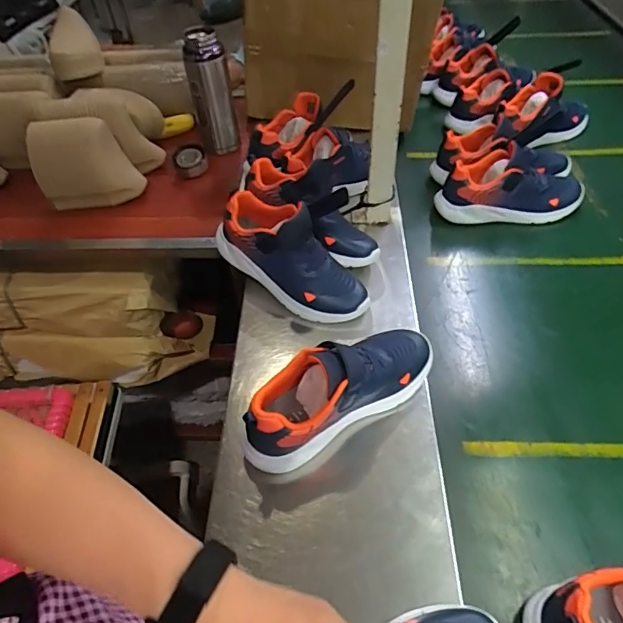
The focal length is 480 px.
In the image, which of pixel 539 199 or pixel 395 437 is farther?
pixel 539 199

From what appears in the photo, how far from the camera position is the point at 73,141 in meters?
0.812

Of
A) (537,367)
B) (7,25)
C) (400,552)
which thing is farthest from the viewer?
(7,25)

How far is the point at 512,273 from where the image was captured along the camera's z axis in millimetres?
816

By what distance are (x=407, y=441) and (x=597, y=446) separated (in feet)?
0.825

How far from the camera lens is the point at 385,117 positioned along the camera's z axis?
70.0cm

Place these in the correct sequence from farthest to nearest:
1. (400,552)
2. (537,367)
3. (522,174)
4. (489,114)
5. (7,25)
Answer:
(7,25) → (489,114) → (522,174) → (537,367) → (400,552)

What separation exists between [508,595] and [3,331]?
98.4cm

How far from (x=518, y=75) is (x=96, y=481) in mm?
1331

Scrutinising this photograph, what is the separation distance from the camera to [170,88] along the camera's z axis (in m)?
1.044

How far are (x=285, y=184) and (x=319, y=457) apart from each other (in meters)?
0.412

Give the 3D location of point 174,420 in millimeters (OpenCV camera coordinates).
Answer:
(-378, 299, 1312)

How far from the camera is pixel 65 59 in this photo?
1035 millimetres

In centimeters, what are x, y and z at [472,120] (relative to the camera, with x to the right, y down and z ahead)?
(36.4, -43.1, 107.9)

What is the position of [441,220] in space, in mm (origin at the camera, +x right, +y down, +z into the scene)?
(255, -178, 936)

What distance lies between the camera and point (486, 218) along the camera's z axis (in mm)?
884

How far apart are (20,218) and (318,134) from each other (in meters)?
0.578

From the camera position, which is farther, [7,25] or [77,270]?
[7,25]

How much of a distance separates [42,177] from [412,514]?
2.688 feet

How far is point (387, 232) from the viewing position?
2.817 ft

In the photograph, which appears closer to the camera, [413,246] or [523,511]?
[523,511]

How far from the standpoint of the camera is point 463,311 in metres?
0.763

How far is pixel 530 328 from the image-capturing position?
29.26 inches
